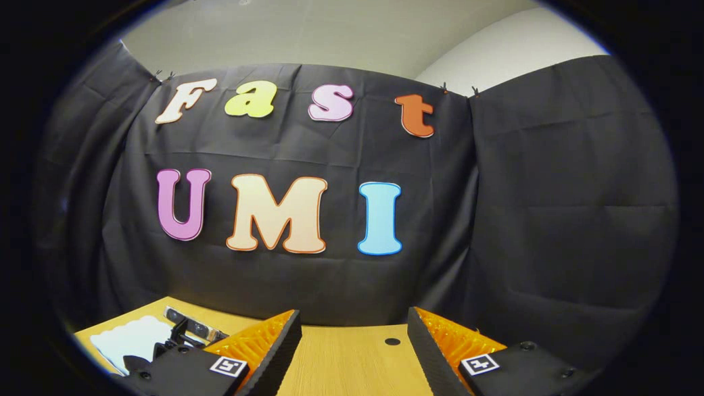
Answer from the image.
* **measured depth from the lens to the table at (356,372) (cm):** 43
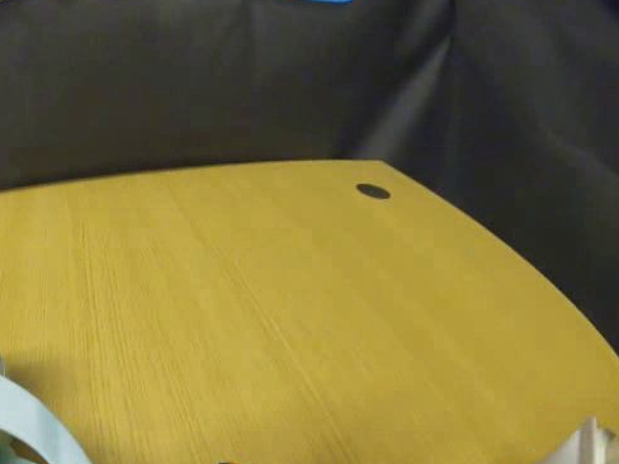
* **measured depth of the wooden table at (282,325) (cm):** 32
